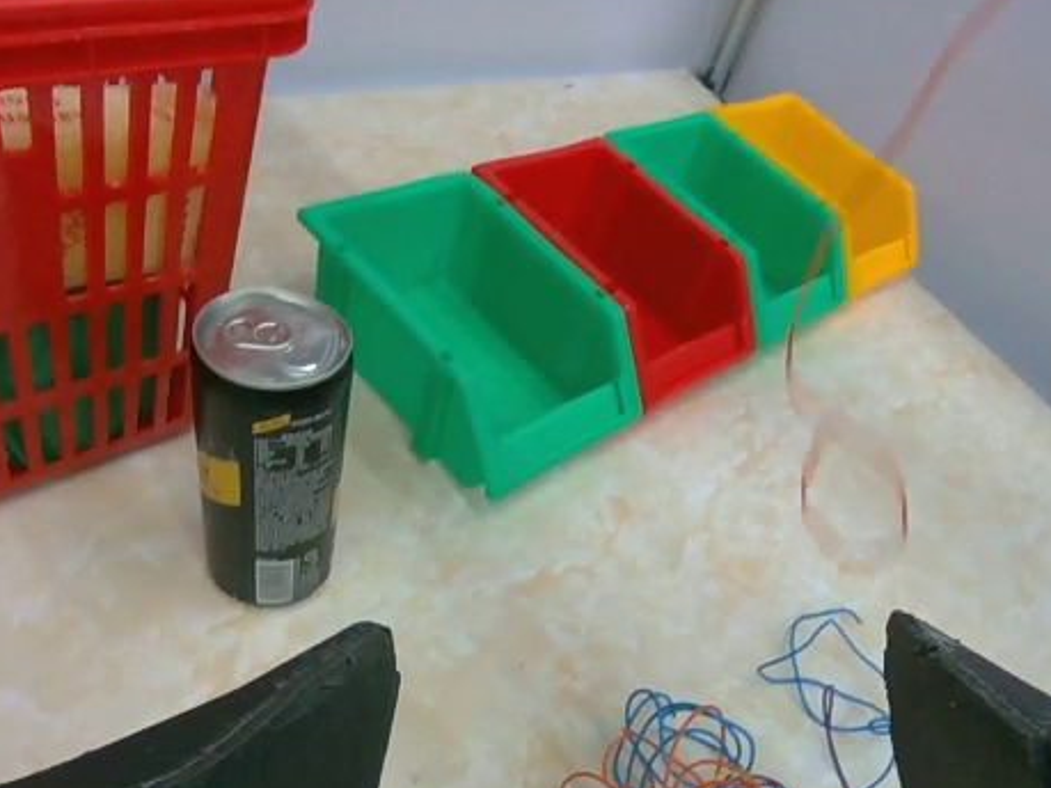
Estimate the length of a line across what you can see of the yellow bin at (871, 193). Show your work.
Physical span ≈ 18.5 cm
Opposite edges: (774, 96), (904, 270)
Span in the image = √((904 - 774)² + (270 - 96)²) = 217 px
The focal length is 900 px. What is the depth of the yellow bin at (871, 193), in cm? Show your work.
Distance from the camera = focal length · physical span / span in the image = 900 · 18.5 / 217 = 76.7 cm
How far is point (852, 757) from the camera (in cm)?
47.6
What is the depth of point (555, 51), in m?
0.814
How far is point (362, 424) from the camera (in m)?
0.503
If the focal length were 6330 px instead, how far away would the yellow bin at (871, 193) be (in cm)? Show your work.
Distance from the camera = focal length · physical span / span in the image = 6330 · 18.5 / 217 = 539.7 cm
